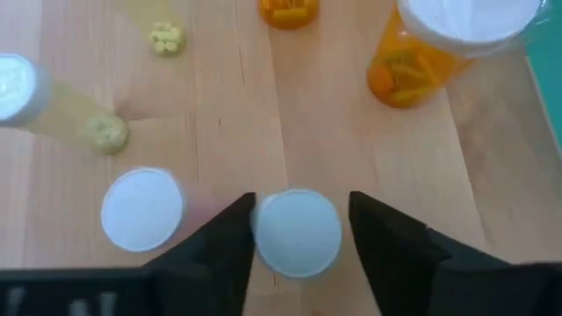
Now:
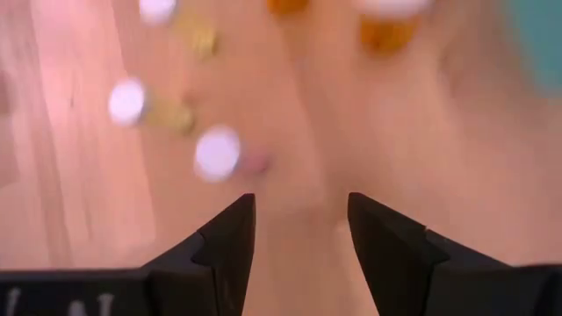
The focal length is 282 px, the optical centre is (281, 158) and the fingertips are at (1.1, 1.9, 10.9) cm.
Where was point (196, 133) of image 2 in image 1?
[125, 158]
